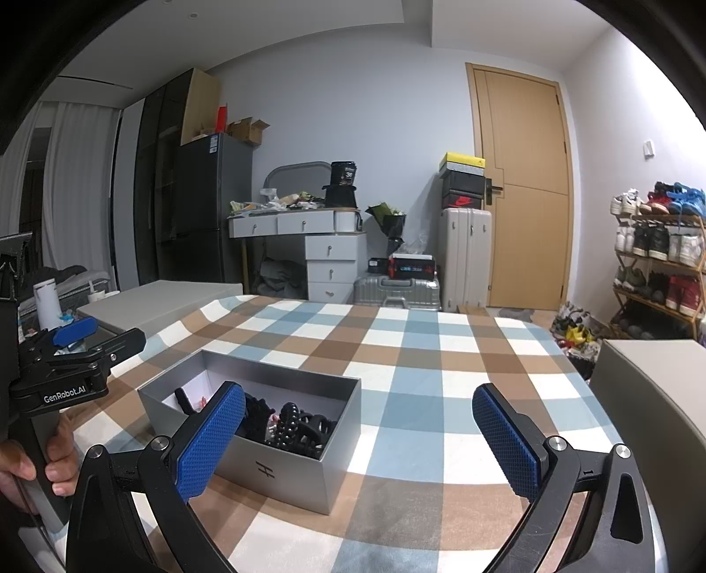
### the depth at the spot at (169,118) in cm?
159.9 centimetres

### How far apart, point to point, are the grey open box at (283,470) and the spot at (420,464) in cm?
11.6 centimetres

### Relative to the camera, is the grey open box at (283,470) nearer than the spot at (189,440)? Reply YES or NO.
NO

### When you look at this photo, can you tell me which of the two, the spot at (558,351) or the spot at (392,99), is positioned farther away from the camera that took it?
The spot at (392,99)

### Depth estimate for the spot at (348,139), please. I need it in cm.
185.7 centimetres

### Can you measure the spot at (348,139) to the spot at (392,99) in cm?
50.1 centimetres

### Depth to the spot at (420,464), please. I need it in cm.
19.6 centimetres

